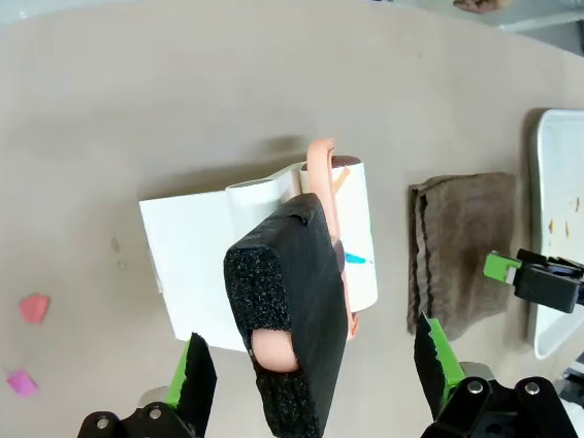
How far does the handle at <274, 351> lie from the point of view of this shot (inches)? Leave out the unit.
4.7
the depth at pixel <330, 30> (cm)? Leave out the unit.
28.0
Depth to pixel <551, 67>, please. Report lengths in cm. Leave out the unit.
42.8
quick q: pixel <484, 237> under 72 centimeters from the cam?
Yes.
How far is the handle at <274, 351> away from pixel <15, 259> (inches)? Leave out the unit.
8.0
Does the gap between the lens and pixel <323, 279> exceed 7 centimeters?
Yes.
